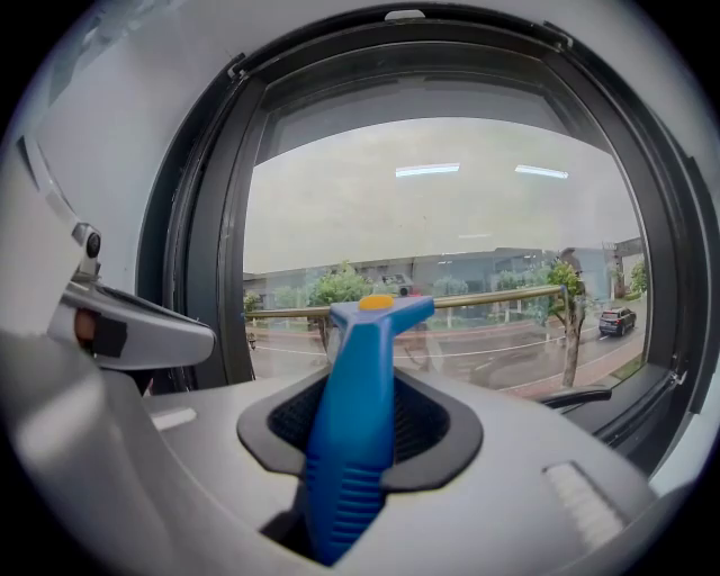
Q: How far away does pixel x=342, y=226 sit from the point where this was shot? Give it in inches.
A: 22.4
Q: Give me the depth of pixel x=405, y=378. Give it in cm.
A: 7.6
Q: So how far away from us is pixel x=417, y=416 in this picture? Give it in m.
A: 0.064
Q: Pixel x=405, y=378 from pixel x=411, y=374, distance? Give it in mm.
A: 5
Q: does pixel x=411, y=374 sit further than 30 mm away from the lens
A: Yes.
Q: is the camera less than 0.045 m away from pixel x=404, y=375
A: No.
